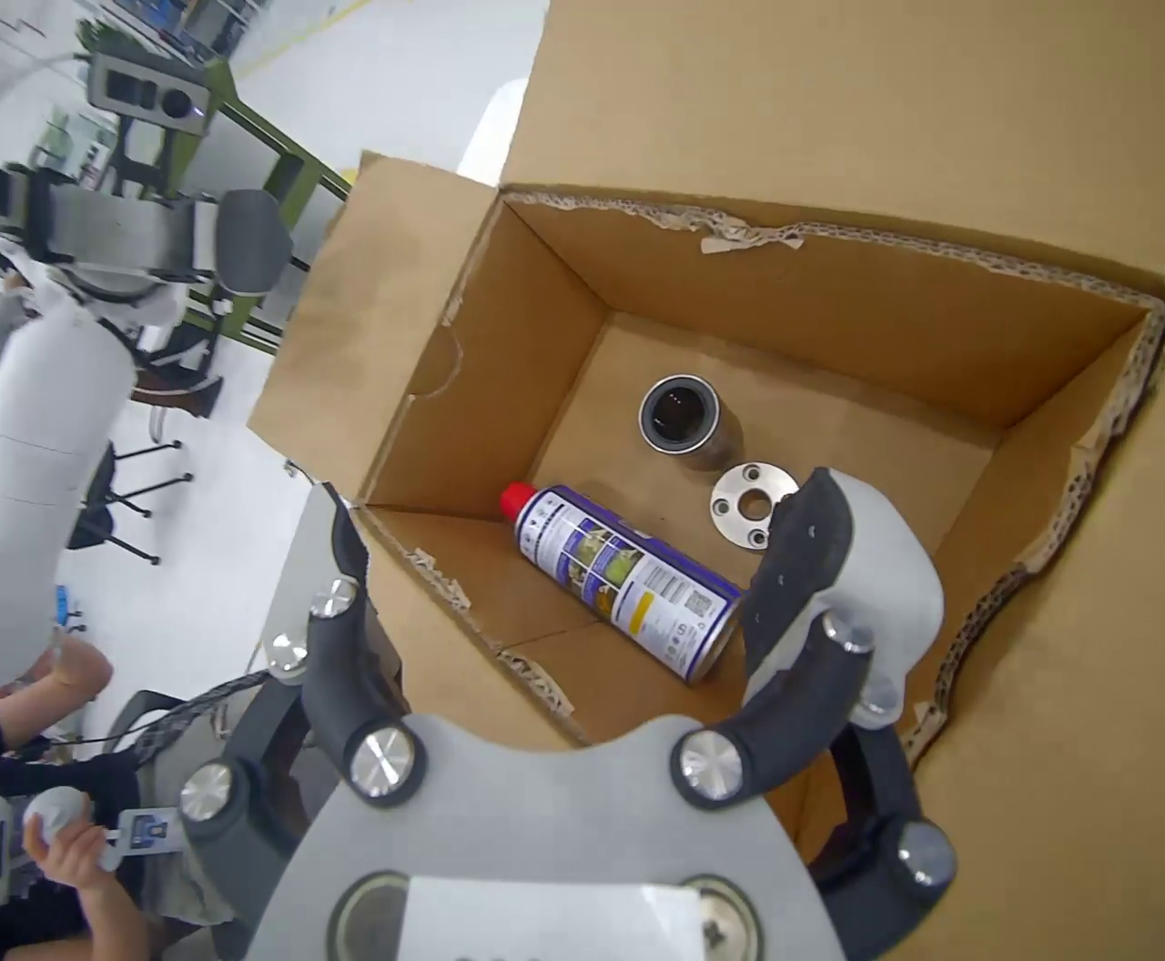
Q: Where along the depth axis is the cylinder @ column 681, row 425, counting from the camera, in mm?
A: approx. 273 mm
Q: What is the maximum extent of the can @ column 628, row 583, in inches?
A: approx. 6.7 in
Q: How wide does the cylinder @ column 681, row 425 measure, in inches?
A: approx. 1.8 in
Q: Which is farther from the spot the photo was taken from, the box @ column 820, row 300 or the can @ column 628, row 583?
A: the can
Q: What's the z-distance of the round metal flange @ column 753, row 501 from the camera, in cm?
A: approx. 28.8 cm
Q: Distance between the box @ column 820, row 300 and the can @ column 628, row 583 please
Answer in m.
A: approx. 0.187 m
